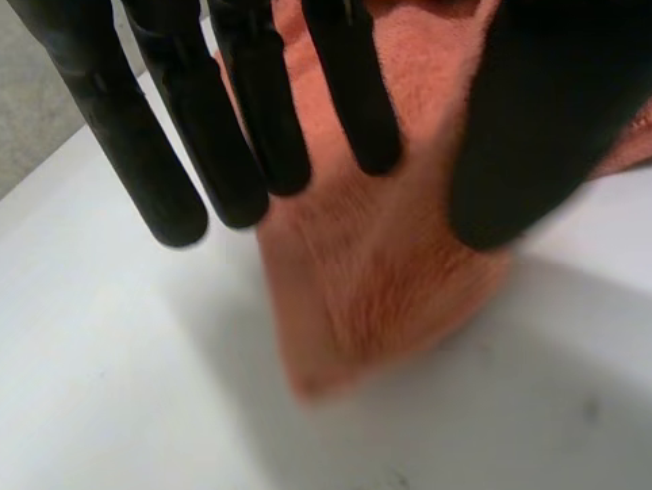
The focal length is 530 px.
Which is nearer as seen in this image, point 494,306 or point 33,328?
point 494,306

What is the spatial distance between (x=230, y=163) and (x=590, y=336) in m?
0.09

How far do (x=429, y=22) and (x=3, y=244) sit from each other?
0.36m

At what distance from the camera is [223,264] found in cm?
20.5

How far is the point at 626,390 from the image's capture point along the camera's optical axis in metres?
0.10

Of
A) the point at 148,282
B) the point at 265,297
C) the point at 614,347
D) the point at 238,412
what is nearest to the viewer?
the point at 614,347

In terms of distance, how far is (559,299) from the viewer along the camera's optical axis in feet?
0.39

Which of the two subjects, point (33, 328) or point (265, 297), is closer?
point (265, 297)

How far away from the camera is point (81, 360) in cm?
21.6

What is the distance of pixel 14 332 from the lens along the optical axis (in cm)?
27.5

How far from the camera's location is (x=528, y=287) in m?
0.12

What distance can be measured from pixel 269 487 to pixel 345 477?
2.1 centimetres

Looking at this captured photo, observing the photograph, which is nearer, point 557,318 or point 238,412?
point 557,318

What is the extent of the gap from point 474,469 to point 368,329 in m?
0.04

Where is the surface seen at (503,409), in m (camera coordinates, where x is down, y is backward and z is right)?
(0.034, -0.109, 0.037)

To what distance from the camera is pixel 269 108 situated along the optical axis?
14.0cm

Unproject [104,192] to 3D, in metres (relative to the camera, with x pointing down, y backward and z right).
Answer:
(-0.035, -0.351, -0.147)

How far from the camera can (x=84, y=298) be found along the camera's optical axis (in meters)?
0.25

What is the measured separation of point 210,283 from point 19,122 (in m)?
0.47

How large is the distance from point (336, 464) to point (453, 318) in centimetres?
4.4

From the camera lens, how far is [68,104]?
0.57 metres

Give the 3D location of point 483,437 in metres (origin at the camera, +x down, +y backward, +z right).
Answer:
(0.039, -0.107, 0.032)

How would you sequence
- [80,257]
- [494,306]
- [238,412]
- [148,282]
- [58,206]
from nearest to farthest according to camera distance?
[494,306] < [238,412] < [148,282] < [80,257] < [58,206]
